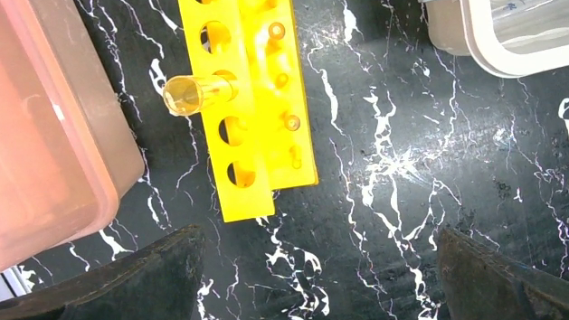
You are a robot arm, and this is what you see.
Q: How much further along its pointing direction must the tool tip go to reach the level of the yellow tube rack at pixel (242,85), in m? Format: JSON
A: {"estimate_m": 0.145}
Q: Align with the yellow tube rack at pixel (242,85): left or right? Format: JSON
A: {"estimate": "left"}
